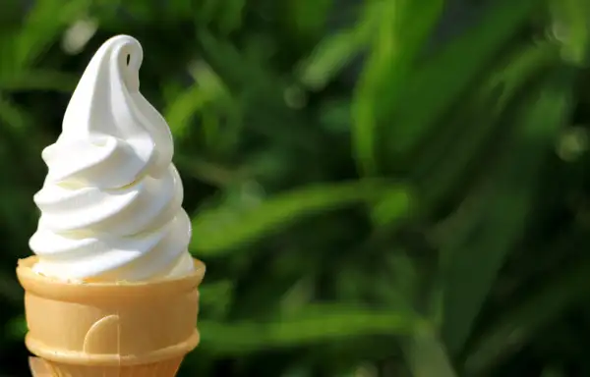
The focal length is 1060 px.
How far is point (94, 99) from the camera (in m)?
0.376
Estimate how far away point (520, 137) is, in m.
0.533
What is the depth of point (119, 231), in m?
0.360
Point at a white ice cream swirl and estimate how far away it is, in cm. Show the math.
Position in the image: (112, 181)
Endpoints: (110, 279), (114, 37)
Size in pixels = √((114 - 110)² + (279 - 37)²) = 242 px
Physical size ≈ 8.3 cm
Distance from the camera = focal length × physical size / size in pixels = 1060 × 8.3 / 242 = 36.4 cm
